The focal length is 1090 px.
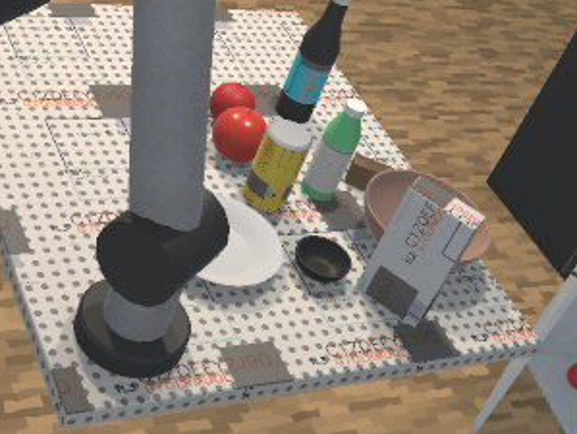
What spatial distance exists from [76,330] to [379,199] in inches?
21.61

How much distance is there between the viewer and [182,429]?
2.227 m

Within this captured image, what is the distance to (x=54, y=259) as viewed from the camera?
1343 mm

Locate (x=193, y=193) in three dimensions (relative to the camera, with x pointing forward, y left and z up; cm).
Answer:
(113.6, 9.9, 2.4)

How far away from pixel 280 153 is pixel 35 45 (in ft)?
1.505

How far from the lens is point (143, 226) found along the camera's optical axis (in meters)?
1.126

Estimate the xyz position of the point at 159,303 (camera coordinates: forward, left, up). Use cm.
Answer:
(116.1, 13.8, -9.3)

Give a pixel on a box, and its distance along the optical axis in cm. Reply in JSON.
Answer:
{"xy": [419, 251], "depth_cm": 142.2}

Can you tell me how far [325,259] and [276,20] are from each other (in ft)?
2.060

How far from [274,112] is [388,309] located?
424 mm

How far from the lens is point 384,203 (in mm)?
1627

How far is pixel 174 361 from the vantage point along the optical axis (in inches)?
49.71

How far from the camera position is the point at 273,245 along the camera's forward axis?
4.841ft

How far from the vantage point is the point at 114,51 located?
5.676 feet

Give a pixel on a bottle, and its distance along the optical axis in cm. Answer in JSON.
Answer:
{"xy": [313, 60], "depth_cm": 167.5}

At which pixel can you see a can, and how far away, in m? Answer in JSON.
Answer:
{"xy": [276, 164], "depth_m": 1.498}

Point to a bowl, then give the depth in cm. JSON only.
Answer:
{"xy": [323, 259], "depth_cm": 151.2}

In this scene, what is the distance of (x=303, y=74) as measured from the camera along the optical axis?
1693mm
